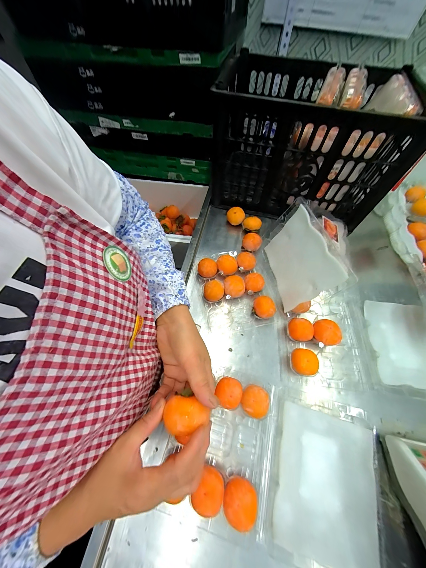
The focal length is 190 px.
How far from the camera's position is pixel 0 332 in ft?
0.388

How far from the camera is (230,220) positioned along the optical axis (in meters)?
0.601

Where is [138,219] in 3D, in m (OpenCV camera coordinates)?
(-0.121, -0.105, 0.301)

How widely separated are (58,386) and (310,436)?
0.415 metres

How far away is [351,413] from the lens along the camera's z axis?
13.42 inches

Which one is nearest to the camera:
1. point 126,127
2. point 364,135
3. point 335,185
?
point 364,135

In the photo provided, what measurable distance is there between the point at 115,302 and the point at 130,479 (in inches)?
6.92

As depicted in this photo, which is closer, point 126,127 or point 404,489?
point 404,489

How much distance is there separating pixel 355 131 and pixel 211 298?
0.481m

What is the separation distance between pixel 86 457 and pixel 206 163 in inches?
32.47

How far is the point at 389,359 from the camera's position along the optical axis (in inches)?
16.23

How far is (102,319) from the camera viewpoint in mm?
162

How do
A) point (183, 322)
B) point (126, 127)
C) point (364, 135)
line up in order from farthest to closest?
point (126, 127)
point (364, 135)
point (183, 322)

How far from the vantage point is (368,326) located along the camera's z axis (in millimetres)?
434

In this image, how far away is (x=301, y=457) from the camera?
1.086 ft

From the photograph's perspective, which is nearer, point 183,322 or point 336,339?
point 183,322

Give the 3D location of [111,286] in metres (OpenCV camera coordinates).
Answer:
(-0.096, 0.002, 0.174)

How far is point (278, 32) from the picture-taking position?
671 mm

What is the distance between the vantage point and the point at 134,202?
301 millimetres

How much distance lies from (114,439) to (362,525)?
0.393 meters

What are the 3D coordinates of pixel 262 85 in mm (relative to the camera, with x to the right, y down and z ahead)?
(219, -875, 814)

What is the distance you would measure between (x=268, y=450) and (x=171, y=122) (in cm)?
93.0

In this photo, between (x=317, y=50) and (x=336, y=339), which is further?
(x=317, y=50)
